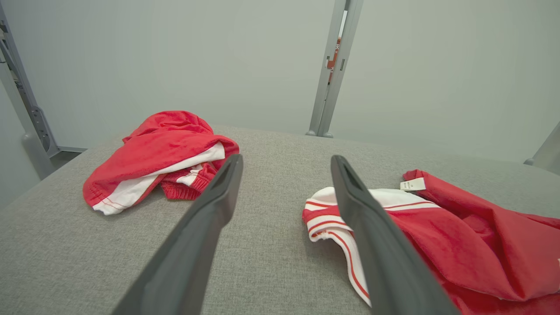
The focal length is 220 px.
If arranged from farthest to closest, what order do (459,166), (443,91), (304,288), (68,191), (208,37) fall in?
(443,91) > (208,37) > (459,166) > (68,191) > (304,288)

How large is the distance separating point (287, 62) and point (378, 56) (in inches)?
11.27

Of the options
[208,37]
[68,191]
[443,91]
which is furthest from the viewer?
[443,91]

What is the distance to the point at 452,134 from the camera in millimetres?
807

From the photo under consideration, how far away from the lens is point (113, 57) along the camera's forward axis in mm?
649

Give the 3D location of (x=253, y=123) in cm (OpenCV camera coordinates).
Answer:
(-9.4, -9.6, 77.4)

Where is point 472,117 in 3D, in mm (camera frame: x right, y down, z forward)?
(721, -122, 774)

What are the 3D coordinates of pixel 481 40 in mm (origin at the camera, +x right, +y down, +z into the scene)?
(636, -347, 641)

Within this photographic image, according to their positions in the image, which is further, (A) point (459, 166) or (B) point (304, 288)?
(A) point (459, 166)

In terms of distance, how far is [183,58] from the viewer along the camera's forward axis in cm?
66.1

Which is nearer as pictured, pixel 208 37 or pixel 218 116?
pixel 208 37

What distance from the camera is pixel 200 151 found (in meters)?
0.251

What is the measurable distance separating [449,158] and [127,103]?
94.7cm

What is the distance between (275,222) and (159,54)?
0.666 meters

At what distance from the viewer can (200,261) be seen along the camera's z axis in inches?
2.48

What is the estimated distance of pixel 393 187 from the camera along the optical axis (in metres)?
0.321

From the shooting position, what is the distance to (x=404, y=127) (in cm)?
78.8

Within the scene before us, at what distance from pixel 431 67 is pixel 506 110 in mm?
385

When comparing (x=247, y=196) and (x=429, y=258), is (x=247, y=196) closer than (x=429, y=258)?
No

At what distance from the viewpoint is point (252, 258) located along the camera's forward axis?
0.669 ft

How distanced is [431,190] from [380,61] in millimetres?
547

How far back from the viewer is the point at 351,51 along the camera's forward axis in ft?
2.163

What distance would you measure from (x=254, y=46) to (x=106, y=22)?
43.5 cm
